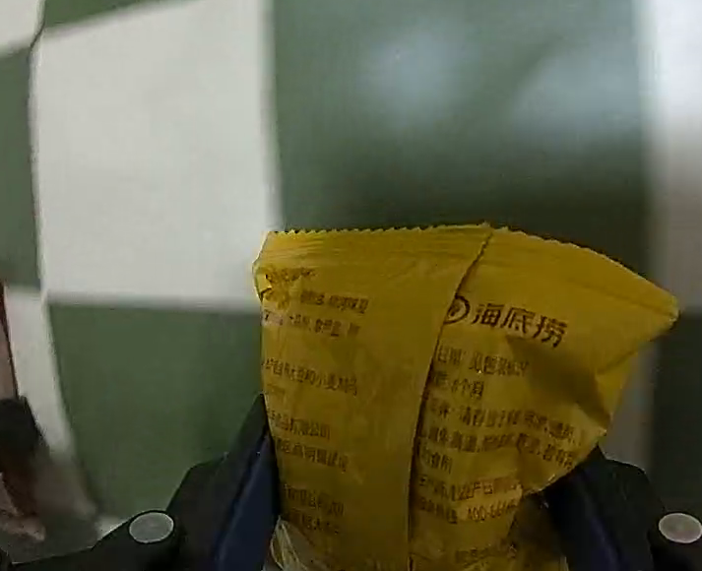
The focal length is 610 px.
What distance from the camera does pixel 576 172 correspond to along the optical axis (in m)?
0.101

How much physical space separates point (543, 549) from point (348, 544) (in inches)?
1.28

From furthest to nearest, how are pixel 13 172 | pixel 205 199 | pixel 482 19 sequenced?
pixel 13 172 > pixel 205 199 > pixel 482 19

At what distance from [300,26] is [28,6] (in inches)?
3.72

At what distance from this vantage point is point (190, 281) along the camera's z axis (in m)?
0.136

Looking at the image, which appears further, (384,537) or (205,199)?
(205,199)

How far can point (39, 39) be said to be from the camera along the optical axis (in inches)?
5.70

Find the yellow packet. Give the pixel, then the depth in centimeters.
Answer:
(438, 423), 8.3 centimeters

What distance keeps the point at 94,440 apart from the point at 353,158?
0.110 meters

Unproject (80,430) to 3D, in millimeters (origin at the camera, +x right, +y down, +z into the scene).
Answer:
(-79, 42, 160)

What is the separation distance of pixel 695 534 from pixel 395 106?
3.54 inches

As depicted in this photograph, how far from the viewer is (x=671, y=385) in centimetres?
9.9

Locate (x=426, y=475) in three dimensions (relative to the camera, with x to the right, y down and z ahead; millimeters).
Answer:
(11, 28, 84)

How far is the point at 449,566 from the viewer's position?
86 millimetres

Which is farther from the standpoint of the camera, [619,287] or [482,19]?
[482,19]

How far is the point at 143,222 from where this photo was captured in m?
0.139

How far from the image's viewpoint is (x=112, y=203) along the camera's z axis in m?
0.141

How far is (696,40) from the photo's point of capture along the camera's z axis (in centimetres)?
8.8
